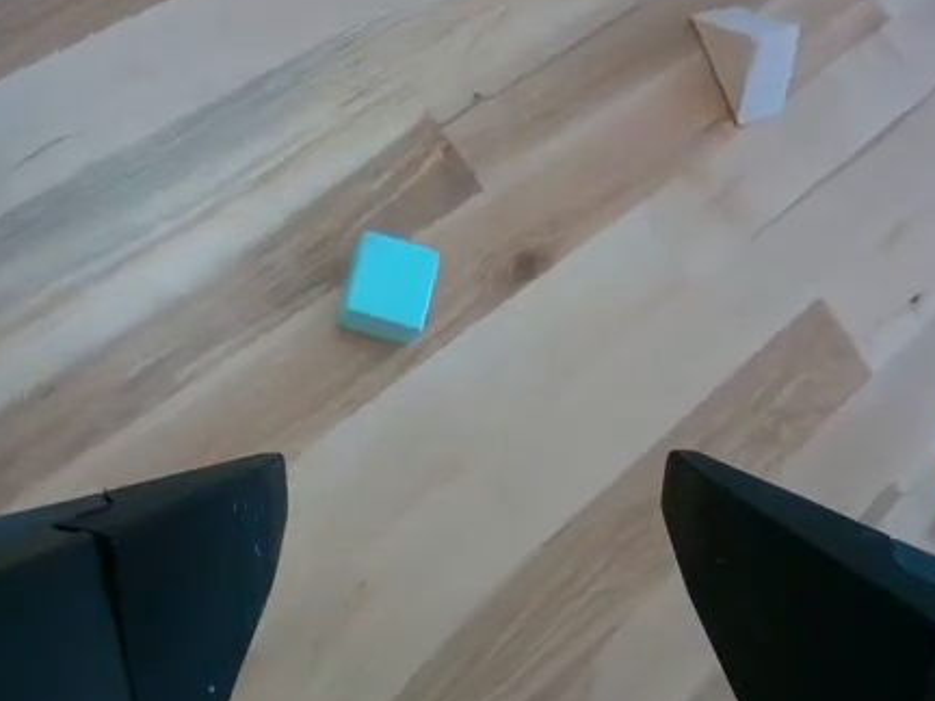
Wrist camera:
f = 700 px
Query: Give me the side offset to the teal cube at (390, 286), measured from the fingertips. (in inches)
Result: Left 0.7 inches.
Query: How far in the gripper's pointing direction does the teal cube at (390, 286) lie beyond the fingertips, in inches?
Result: 5.9 inches.
